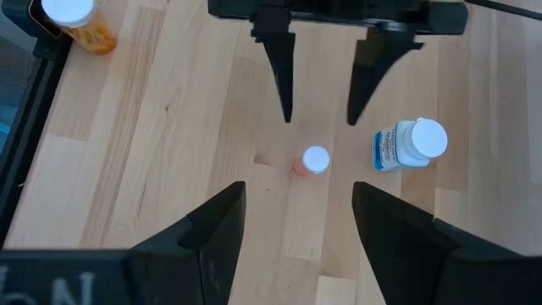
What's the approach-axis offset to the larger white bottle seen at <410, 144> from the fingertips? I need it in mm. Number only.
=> 159
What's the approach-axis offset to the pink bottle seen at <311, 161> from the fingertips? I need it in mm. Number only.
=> 155
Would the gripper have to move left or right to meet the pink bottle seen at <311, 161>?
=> right
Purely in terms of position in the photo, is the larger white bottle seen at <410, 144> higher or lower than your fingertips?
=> higher
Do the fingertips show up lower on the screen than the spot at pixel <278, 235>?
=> no
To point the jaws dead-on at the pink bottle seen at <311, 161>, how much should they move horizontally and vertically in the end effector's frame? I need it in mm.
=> right: 30, down: 51
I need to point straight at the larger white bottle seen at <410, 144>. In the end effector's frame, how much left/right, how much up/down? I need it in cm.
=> right: 12.9, down: 3.5
